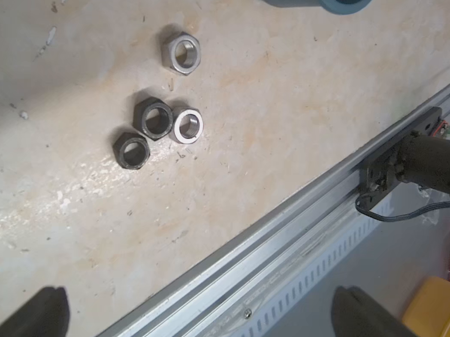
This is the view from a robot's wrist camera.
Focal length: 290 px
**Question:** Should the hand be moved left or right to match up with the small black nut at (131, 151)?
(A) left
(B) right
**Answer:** A

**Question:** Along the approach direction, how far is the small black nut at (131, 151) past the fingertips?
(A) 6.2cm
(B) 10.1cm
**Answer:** B

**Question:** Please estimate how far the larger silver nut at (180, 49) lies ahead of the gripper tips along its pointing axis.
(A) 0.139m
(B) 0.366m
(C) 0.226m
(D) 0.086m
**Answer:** A

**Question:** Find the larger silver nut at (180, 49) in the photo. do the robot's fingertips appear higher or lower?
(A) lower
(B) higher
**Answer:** A

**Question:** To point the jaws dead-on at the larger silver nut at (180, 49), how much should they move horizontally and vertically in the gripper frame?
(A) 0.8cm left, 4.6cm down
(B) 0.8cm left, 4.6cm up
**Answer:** B

